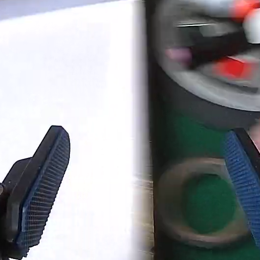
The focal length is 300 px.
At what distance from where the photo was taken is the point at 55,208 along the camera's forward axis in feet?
0.63

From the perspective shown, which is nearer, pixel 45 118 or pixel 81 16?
pixel 45 118

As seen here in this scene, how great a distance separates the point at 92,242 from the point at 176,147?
0.271 feet

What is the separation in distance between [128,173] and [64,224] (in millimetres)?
53

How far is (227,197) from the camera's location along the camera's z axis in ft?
0.58

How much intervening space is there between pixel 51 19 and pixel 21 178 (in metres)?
0.25

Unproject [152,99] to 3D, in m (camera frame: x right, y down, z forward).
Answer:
(0.017, -0.022, 0.223)

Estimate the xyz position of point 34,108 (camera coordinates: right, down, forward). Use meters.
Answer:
(-0.077, -0.016, 0.238)

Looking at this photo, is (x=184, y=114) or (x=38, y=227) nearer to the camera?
(x=38, y=227)

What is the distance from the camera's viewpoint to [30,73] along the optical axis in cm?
25.9

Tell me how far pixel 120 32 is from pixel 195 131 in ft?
0.39

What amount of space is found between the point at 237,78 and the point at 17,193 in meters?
0.18

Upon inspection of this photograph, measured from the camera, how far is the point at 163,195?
0.18 metres

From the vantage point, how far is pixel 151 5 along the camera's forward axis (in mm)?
277

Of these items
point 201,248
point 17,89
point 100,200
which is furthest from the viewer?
point 17,89

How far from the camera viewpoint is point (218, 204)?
0.576ft

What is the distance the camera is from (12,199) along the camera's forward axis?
0.254 feet

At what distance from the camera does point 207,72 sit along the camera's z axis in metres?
0.22

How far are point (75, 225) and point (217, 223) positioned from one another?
8.5 cm

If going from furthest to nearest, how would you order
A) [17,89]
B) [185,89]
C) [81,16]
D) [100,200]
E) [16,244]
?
[81,16] > [17,89] > [185,89] > [100,200] > [16,244]

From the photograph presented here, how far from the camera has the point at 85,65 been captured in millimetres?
251

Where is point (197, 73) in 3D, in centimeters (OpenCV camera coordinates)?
(5.2, -4.2, 22.5)

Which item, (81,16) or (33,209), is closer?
(33,209)
